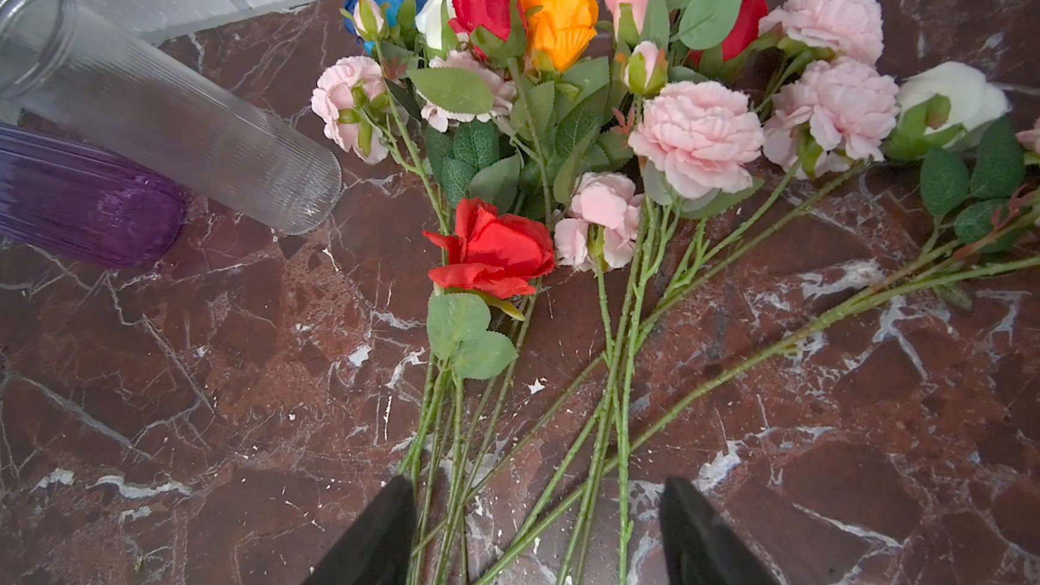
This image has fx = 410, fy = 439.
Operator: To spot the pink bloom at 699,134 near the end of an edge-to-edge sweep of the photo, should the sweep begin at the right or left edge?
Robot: left
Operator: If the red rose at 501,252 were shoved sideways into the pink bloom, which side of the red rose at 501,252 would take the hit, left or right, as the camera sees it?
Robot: right
